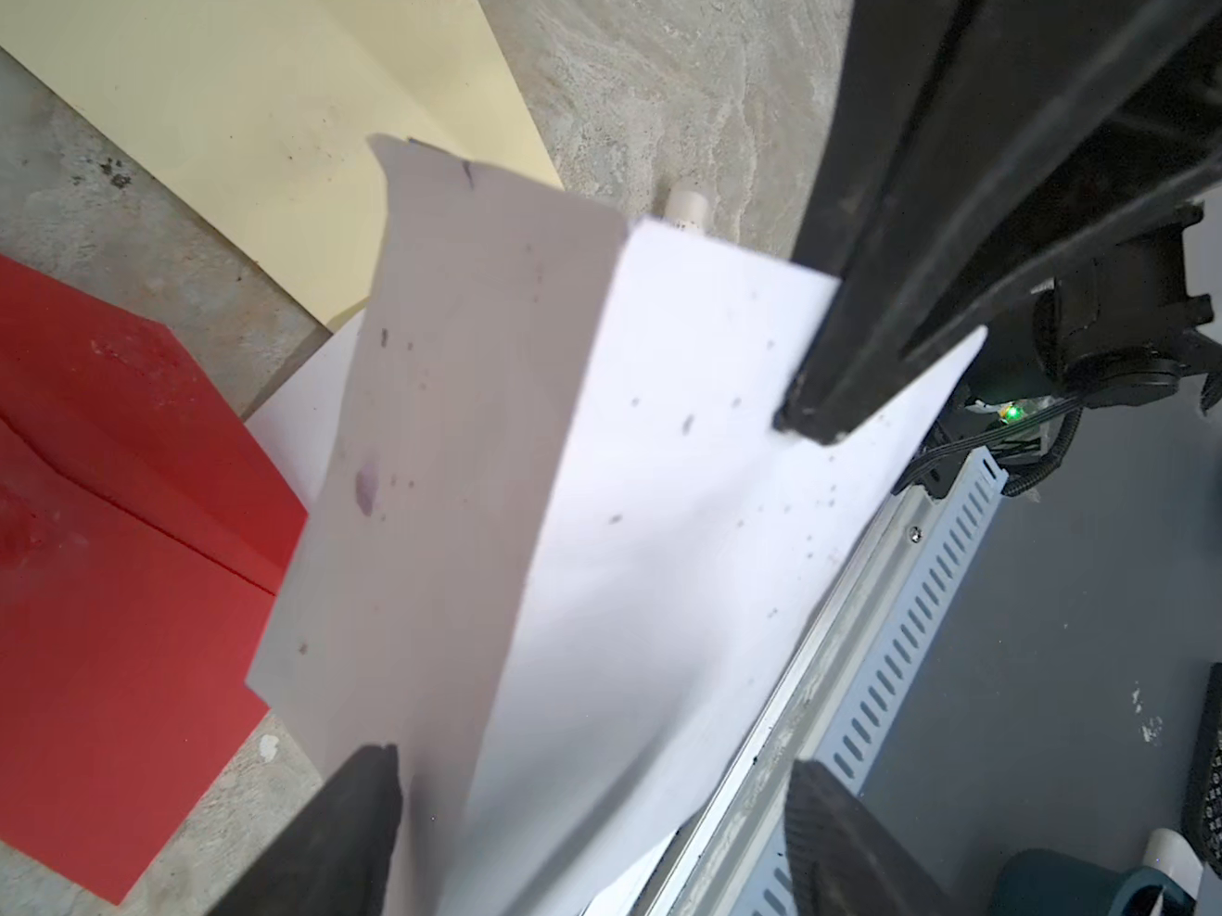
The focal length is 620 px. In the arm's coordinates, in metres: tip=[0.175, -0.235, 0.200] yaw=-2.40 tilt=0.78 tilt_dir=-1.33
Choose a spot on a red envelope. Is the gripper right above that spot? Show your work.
Red envelope: pixel (20, 520)
Spot straight below the gripper: (577, 774)
Gap right in the image: about -0.127 m
Gap up in the image: about 0.045 m
Image right, in the arm's axes = (cos(yaw), sin(yaw)) = (cos(-2.40), sin(-2.40)) = (-0.737, -0.675)
Image up, in the arm's axes = (-sin(yaw), cos(yaw)) = (0.675, -0.737)
Move = gap right * image right + gap up * image up = -0.127 * (-0.737, -0.675) + 0.045 * (0.675, -0.737) = (0.124, 0.053) m
Goal = tip + move = (0.175, -0.235) + (0.124, 0.053) = (0.299, -0.182) m
Distance to move = sqrt(0.124^2 + 0.053^2) = 0.135 m
Lined up (within 0.02 m)? 0.135 >= 0.02, so no
